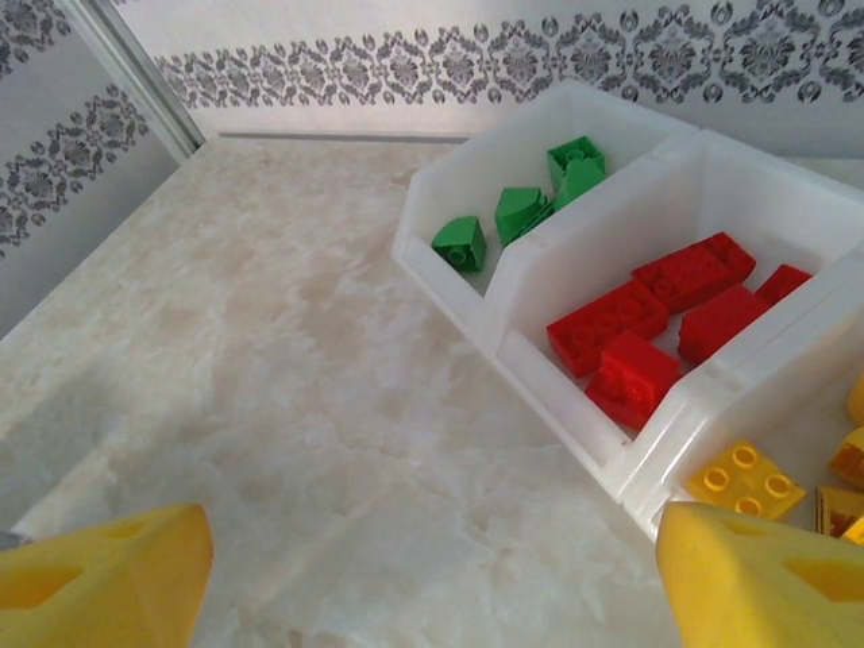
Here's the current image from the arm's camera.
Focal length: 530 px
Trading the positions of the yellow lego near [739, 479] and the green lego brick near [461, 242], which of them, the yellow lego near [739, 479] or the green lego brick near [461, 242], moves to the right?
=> the green lego brick
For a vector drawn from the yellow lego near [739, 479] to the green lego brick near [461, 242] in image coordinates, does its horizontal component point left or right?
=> left
